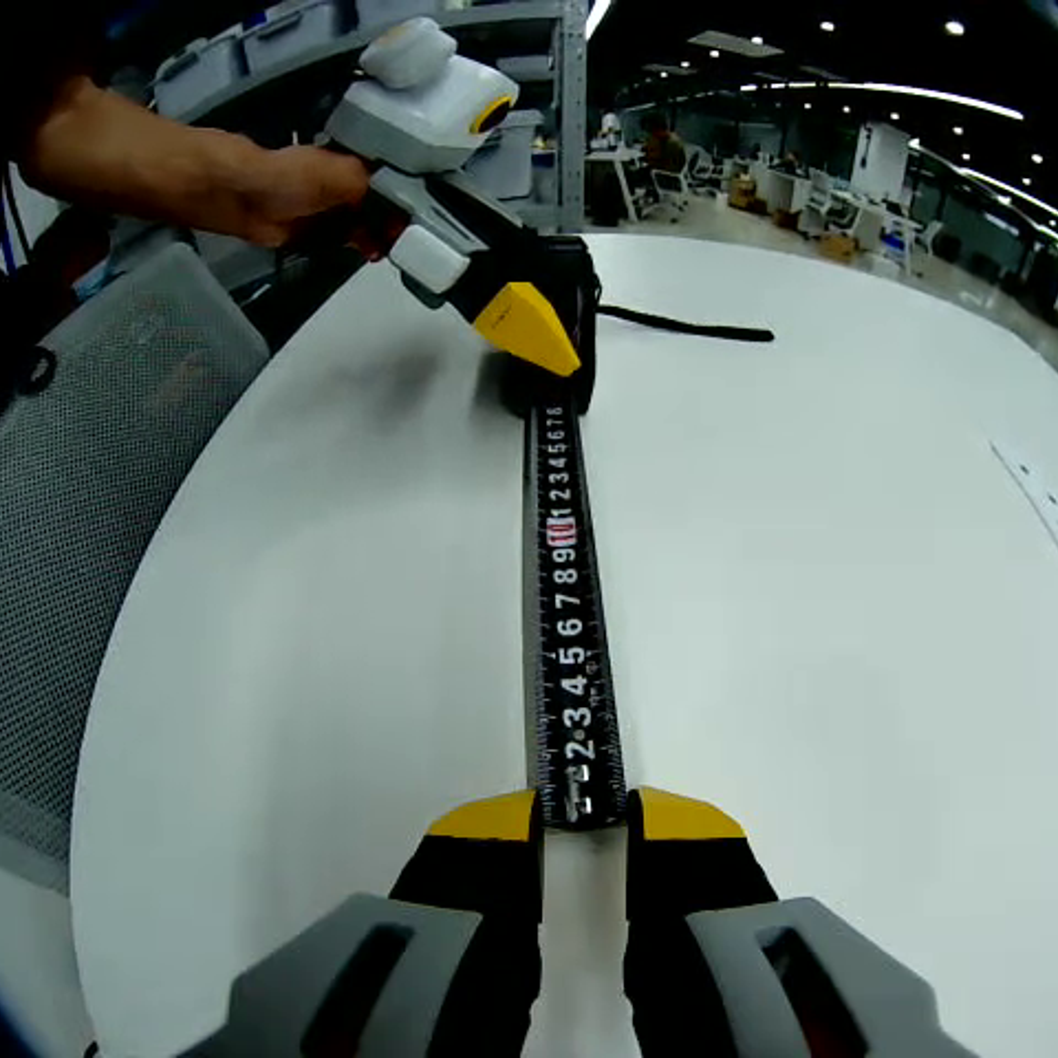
Measured across, the black numbered blade comes to 0.025m.
